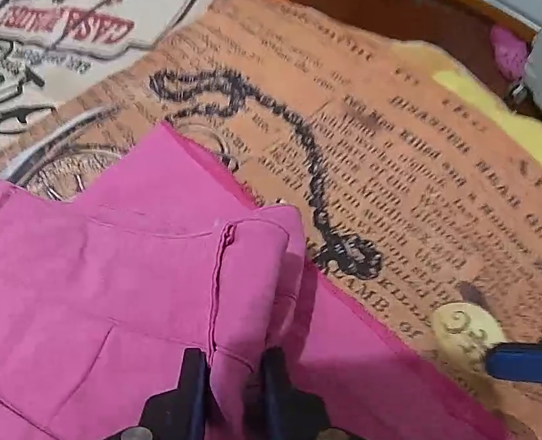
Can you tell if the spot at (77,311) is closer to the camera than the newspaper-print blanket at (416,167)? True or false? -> true
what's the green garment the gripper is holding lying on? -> the garment is pink, not green; it's on a printed fabric.
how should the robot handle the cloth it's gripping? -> keep a firm pinch on the folded edge and lift slowly so the cloth doesn't slip or bunch up.
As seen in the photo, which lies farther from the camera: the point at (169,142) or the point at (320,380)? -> The point at (169,142) is the more distant one.
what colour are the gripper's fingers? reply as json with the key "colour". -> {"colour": "black"}
